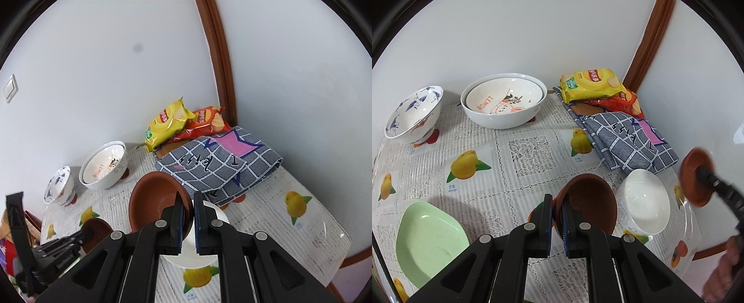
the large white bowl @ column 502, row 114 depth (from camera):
22.2 centimetres.
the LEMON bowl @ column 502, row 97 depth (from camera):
33.2 centimetres.
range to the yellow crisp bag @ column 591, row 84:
33.9 centimetres.
